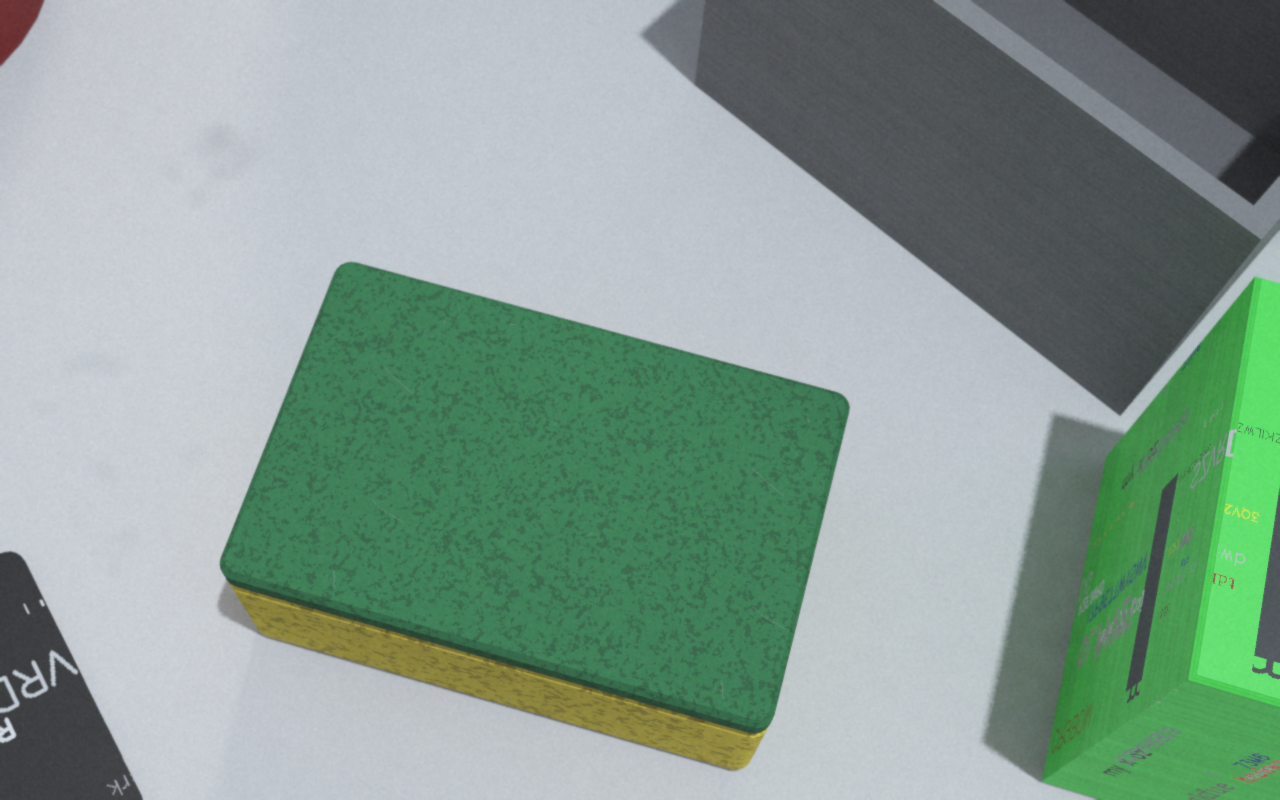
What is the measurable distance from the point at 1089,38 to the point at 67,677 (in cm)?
23.3

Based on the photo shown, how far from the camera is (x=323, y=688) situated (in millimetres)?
285

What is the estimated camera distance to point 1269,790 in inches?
9.83

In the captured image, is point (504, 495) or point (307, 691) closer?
point (504, 495)

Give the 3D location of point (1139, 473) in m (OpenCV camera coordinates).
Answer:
(0.083, 0.012, 0.277)

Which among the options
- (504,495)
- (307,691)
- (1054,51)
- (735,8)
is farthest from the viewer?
(1054,51)

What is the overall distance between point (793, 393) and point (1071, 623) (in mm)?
70

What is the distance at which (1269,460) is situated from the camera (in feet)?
0.75

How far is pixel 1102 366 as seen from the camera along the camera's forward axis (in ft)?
1.00

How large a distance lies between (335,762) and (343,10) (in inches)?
6.05

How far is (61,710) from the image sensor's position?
0.28m

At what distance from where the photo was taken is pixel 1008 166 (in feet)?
0.92

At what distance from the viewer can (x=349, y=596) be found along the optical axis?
0.835 feet

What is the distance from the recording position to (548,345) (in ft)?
0.90

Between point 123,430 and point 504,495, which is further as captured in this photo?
point 123,430

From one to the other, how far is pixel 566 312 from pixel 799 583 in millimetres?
82

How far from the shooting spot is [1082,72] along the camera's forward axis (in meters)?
0.34

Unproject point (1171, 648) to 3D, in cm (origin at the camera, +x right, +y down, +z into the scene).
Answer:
(7.3, 3.4, 22.9)

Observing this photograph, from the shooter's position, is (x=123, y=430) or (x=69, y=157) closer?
(x=123, y=430)

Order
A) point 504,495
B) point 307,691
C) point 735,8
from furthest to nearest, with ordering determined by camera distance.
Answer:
point 735,8
point 307,691
point 504,495

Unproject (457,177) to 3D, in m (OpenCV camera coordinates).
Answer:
(-0.036, -0.044, 0.326)

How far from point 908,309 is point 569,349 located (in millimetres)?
79

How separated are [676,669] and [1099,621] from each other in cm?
7.4
